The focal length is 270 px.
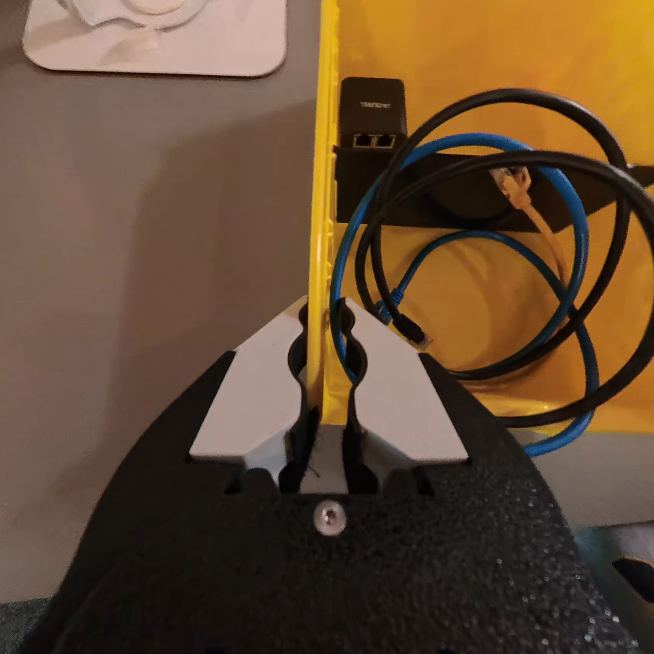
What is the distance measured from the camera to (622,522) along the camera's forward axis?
0.197 metres

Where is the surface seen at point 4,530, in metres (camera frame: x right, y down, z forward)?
(-0.216, 0.136, 0.184)

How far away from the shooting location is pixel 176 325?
210mm

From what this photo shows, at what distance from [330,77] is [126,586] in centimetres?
18.9

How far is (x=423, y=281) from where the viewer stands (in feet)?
0.721

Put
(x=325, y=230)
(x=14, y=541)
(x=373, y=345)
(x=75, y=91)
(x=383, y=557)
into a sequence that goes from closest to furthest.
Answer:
(x=383, y=557)
(x=373, y=345)
(x=325, y=230)
(x=14, y=541)
(x=75, y=91)

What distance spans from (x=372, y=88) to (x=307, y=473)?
28.0 cm

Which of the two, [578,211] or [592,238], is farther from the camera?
[592,238]

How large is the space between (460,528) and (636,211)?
148 mm

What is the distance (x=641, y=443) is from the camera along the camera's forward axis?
0.206 meters

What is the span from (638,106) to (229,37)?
0.320 m

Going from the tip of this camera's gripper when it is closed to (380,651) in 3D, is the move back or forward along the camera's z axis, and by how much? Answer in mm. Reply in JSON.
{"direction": "back", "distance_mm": 114}

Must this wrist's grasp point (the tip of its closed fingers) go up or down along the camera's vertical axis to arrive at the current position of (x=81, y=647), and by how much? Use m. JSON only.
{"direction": "down", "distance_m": 0.060}

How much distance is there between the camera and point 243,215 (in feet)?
0.744

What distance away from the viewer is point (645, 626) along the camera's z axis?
0.179 meters

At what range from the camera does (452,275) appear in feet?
0.727

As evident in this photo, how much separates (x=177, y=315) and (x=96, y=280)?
0.070 meters

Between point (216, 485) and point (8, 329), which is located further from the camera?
point (8, 329)

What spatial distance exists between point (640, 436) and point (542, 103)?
243 millimetres

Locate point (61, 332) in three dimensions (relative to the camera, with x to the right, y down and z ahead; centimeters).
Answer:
(-20.0, 0.4, 20.6)

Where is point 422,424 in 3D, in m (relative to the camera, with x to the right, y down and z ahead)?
(0.024, 0.025, 0.070)

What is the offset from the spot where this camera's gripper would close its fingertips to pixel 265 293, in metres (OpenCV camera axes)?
(-0.049, -0.010, 0.066)

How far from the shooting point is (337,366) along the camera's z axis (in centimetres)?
19.2

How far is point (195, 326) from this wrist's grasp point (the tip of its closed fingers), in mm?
119

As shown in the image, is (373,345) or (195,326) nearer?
(373,345)

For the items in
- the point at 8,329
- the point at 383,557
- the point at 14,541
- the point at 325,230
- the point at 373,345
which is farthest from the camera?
the point at 8,329

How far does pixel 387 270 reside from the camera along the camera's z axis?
22.0 centimetres
